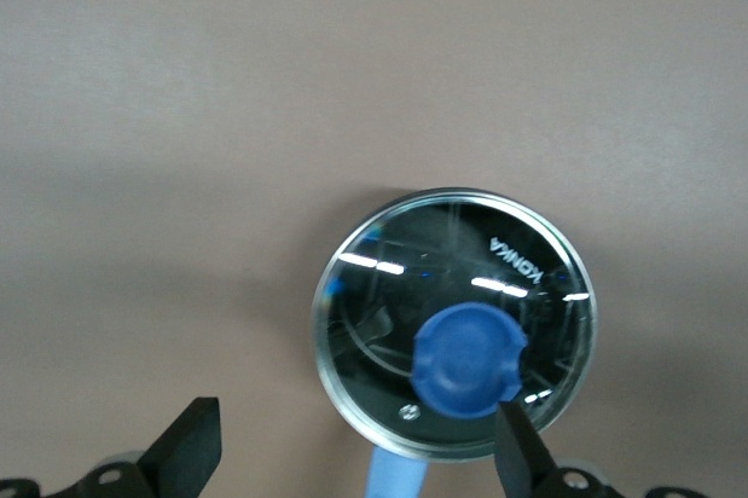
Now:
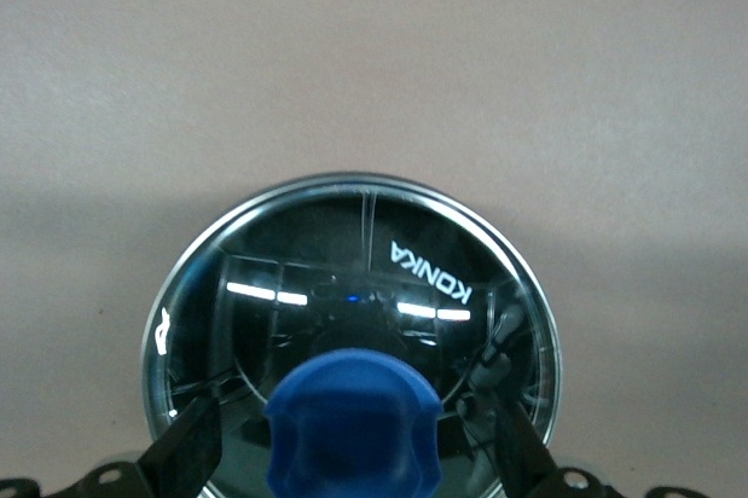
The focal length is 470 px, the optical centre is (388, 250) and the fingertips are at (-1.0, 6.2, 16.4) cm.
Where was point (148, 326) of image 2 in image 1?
[320, 283]
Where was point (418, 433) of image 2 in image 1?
[509, 359]
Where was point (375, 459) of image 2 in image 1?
[480, 374]
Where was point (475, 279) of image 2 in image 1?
[542, 270]
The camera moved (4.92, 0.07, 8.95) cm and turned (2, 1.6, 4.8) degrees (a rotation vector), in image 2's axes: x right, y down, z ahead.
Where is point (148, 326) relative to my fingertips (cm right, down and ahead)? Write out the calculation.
In image 1: (320, 283)
Lens distortion: small
With the camera's turn undone = (320, 283) rotated by (-2, -1.6, -4.8) degrees = (310, 306)
Disparity in x = 310 − 148 = 162 px
Pixels from centre = 310 − 388 = -78 px
Depth = (focal length × move right − pixels from centre × move ahead) ÷ disparity = (470 × 4.92 − (-78) × 8.95) ÷ 162 = (2312.4 − (-698.1)) ÷ 162 = 3010.5 ÷ 162 = 18.6 cm
Right of the camera = (x − centre x) × depth ÷ focal length = (148 − 388) × 18.6 ÷ 470 = -9.5 cm
Down from the camera = (y − centre y) × depth ÷ focal length = (326 − 250) × 18.6 ÷ 470 = 3.0 cm
Offset = (right, down, depth) − fingertips = (-9.5, 3.0, 18.6) − (-1.0, 6.2, 16.4) = (-8.5, -3.2, 2.2) cm
Between the fingers? no
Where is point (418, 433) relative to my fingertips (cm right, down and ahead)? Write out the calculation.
In image 1: (509, 359)
Lens distortion: small
With the camera's turn undone = (509, 359) rotated by (-2, -1.6, -4.8) degrees = (505, 366)
Disparity in x = 505 − 418 = 87 px
Pixels from centre = 505 − 388 = 117 px
Depth = (focal length × move right − pixels from centre × move ahead) ÷ disparity = (470 × 4.92 − 117 × 8.95) ÷ 87 = (2312.4 − 1047.15) ÷ 87 = 1265.25 ÷ 87 = 14.5 cm
Right of the camera = (x − centre x) × depth ÷ focal length = (418 − 388) × 14.5 ÷ 470 = 0.9 cm
Down from the camera = (y − centre y) × depth ÷ focal length = (433 − 250) × 14.5 ÷ 470 = 5.6 cm
Offset = (right, down, depth) − fingertips = (0.9, 5.6, 14.5) − (-1.0, 6.2, 16.4) = (1.9, -0.6, -1.9) cm
Between the fingers? yes
